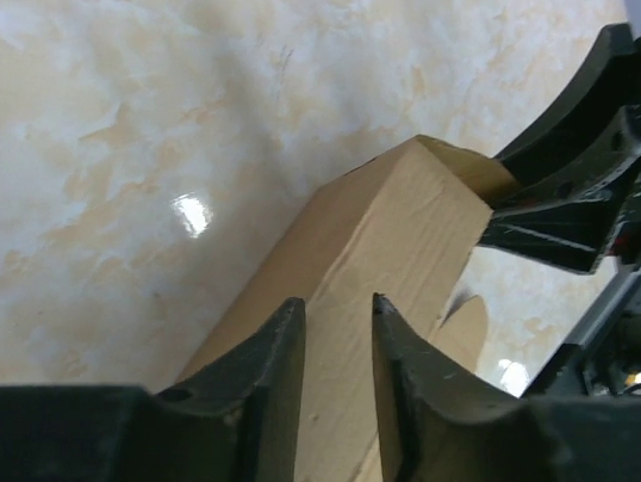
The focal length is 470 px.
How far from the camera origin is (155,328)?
22.0 cm

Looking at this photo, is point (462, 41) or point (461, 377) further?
point (462, 41)

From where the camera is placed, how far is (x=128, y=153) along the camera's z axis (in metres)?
0.217

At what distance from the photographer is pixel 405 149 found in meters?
0.196

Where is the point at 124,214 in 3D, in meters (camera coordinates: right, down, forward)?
(-0.089, -0.012, 0.215)

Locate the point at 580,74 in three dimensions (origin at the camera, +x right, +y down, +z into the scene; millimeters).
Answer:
(119, -76, 209)

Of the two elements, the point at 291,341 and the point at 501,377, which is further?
the point at 501,377

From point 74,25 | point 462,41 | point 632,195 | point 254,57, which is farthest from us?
point 462,41

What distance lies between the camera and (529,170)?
24.2 cm

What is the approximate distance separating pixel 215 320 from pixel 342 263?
96 millimetres

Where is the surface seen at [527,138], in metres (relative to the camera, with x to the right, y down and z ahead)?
(0.105, -0.052, 0.234)

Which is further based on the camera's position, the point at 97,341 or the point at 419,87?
the point at 419,87

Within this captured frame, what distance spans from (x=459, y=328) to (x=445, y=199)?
17.1 centimetres

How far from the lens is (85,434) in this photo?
3.2cm

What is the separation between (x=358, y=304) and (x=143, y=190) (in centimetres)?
11.8

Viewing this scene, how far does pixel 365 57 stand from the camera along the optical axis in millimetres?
307

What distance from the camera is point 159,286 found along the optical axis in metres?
0.222

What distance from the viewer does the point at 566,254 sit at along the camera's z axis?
239mm

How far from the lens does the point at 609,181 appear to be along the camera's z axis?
0.597ft

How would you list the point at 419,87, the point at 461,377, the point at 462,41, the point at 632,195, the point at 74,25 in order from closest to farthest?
the point at 461,377 < the point at 632,195 < the point at 74,25 < the point at 419,87 < the point at 462,41

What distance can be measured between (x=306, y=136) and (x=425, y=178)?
10.2cm

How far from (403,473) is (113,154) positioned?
192 millimetres

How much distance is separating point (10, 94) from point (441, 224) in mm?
185
